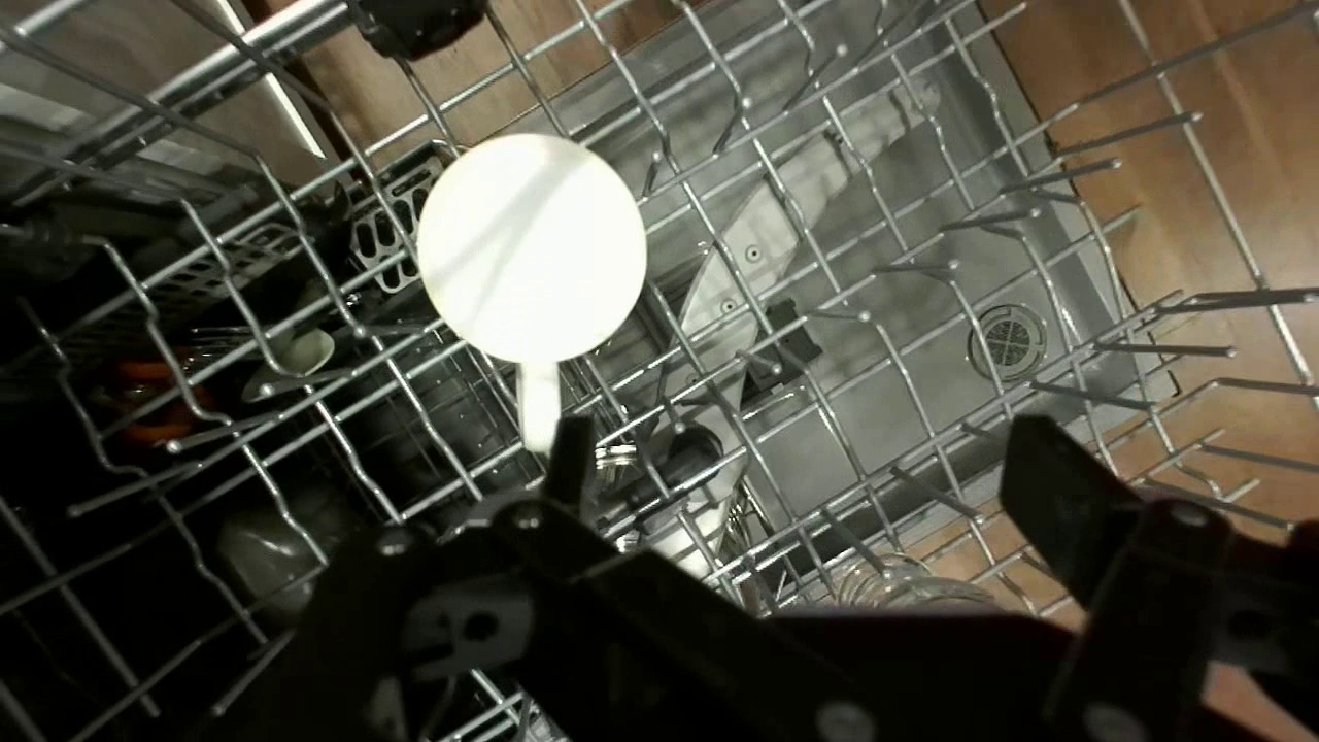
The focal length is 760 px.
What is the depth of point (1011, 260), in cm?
76.8
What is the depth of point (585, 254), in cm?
25.3
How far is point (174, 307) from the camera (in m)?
0.50
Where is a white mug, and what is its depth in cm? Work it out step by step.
Position in the image: (529, 228)
Opposite edges: (458, 334), (639, 215)
Size in pixels = sqrt((639 - 458)^2 + (334 - 215)^2) = 217 px
Actual size: about 7.3 cm
Distance = focal length * actual size / size in pixels = 760 * 7.3 / 217 = 25.6 cm
